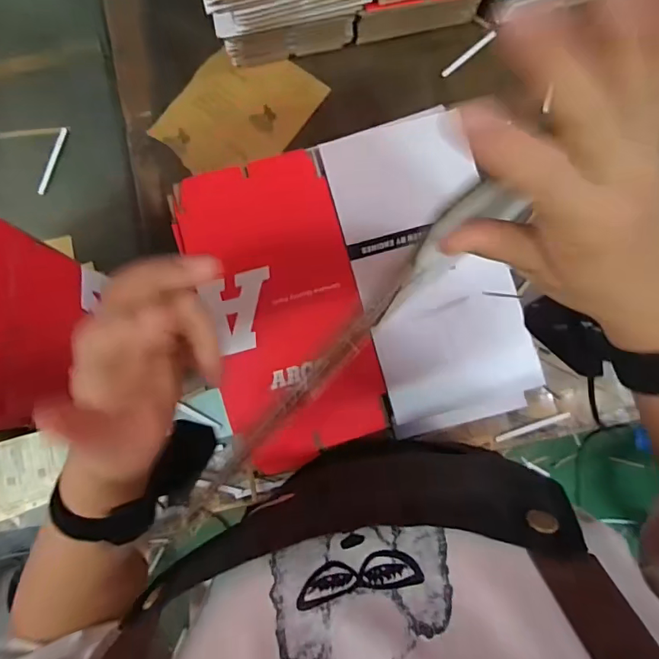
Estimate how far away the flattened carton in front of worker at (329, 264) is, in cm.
53.4
